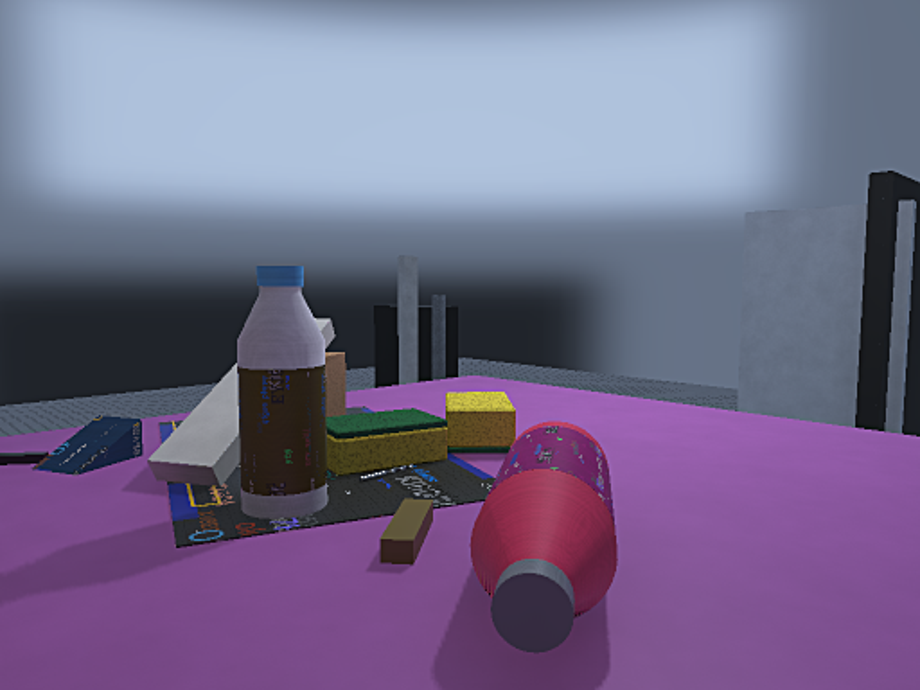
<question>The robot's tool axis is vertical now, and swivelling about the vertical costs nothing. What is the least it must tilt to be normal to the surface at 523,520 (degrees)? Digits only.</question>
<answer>33</answer>
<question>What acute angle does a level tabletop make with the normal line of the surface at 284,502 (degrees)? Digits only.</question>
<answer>0</answer>
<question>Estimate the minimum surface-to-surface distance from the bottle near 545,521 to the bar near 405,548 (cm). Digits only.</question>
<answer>4</answer>
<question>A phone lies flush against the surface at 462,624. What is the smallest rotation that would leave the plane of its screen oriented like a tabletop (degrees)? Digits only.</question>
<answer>0</answer>
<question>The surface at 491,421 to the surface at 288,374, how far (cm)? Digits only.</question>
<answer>22</answer>
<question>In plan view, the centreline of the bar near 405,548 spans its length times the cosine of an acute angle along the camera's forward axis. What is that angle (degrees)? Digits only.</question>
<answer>6</answer>
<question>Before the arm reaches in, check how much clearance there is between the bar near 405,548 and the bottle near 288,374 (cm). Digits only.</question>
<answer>6</answer>
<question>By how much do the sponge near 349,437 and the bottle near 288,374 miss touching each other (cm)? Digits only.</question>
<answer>4</answer>
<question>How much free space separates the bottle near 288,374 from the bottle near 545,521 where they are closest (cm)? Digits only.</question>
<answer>12</answer>
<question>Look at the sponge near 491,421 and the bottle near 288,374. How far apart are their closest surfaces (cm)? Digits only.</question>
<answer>15</answer>
